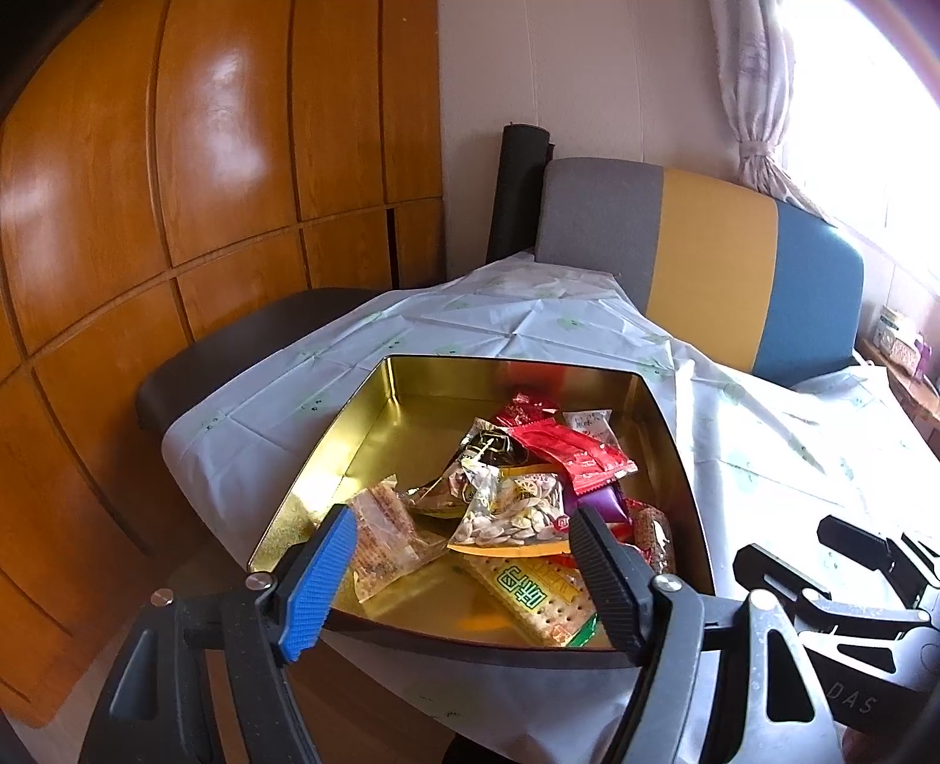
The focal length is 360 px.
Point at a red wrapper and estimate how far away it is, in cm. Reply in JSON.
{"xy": [527, 406], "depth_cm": 34.1}
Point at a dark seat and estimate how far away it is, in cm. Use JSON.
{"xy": [220, 357], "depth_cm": 53.6}
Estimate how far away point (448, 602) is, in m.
0.210
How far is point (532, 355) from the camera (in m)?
0.471
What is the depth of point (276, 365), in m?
0.487
